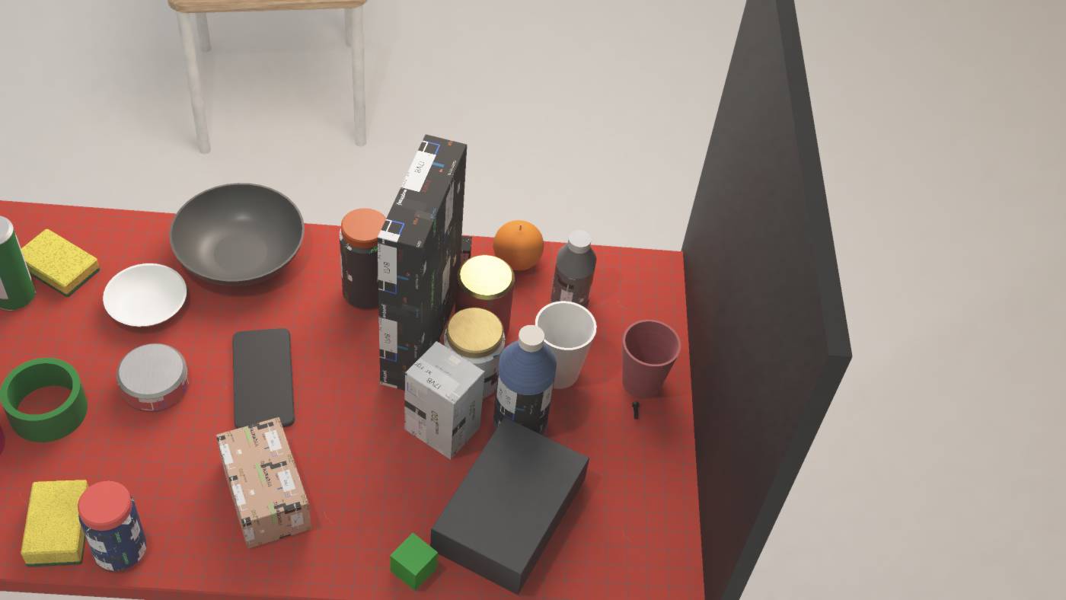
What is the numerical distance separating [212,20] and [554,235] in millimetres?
1163

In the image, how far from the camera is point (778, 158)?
4.204ft

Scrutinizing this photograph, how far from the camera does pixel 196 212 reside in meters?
1.76

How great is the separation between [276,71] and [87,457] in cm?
195.7

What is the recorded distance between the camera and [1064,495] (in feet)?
8.86

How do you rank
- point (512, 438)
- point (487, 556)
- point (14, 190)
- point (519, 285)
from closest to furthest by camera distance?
point (487, 556)
point (512, 438)
point (519, 285)
point (14, 190)

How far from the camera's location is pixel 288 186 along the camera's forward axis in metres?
3.07

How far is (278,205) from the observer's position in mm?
1782

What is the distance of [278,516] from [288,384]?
21.9 cm

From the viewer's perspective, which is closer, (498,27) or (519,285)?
(519,285)

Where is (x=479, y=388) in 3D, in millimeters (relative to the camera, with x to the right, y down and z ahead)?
(-65, 107, 1537)

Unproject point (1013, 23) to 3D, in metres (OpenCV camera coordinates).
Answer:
(1.404, -0.806, 3.718)

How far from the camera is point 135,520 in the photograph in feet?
4.62

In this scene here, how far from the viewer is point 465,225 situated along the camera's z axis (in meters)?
3.04

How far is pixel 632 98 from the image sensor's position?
337.6cm

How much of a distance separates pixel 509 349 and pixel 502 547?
0.23 meters

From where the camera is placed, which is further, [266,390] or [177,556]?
[266,390]
